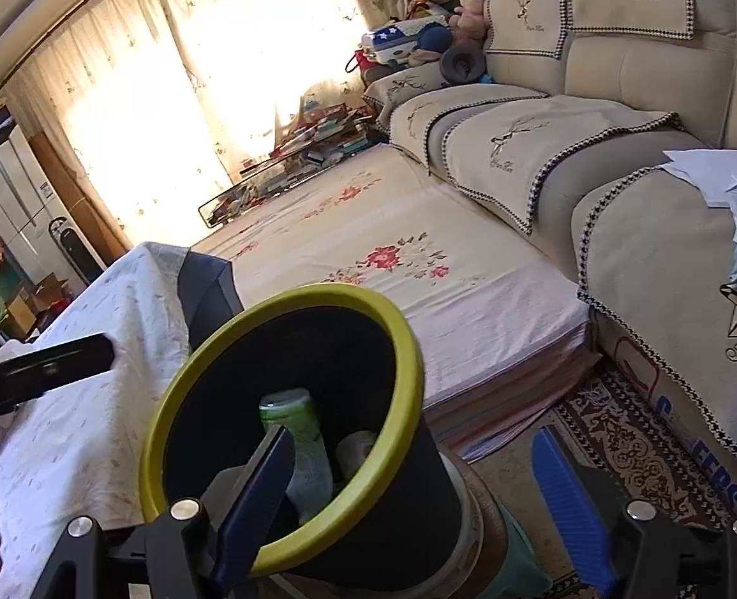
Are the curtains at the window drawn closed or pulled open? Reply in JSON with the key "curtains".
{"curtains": "closed"}
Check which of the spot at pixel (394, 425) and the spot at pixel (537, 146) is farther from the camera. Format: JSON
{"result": "spot at pixel (537, 146)"}
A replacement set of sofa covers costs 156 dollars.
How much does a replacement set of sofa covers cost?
A replacement set of sofa covers costs 156 dollars.
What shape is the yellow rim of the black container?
Round, like a ring
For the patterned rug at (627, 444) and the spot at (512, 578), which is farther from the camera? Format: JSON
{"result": "patterned rug"}
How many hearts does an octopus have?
An octopus has three hearts.
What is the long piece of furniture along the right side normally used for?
Sitting on
